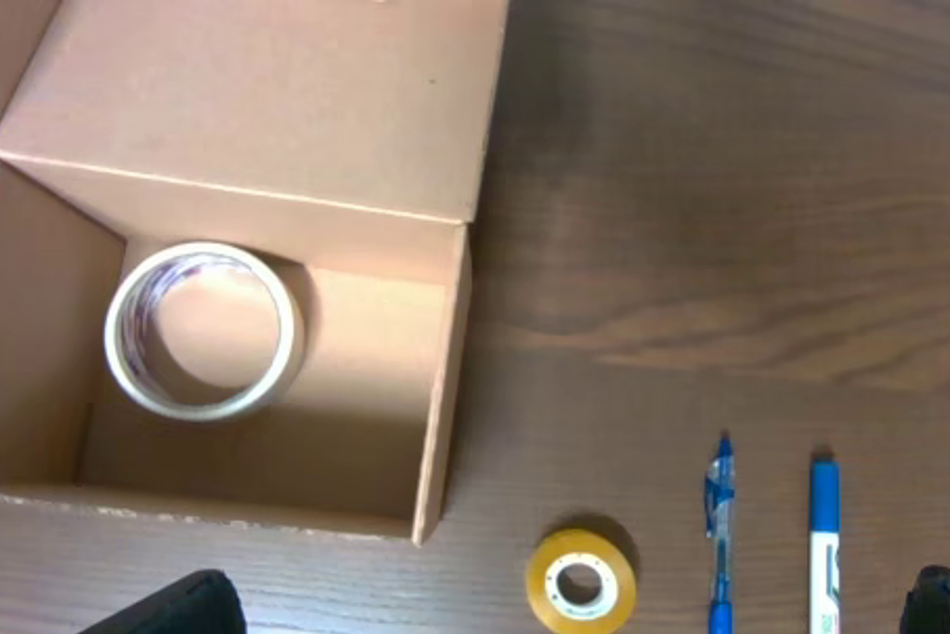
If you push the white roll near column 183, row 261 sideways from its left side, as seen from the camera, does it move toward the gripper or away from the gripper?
toward the gripper

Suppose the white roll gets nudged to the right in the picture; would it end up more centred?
yes

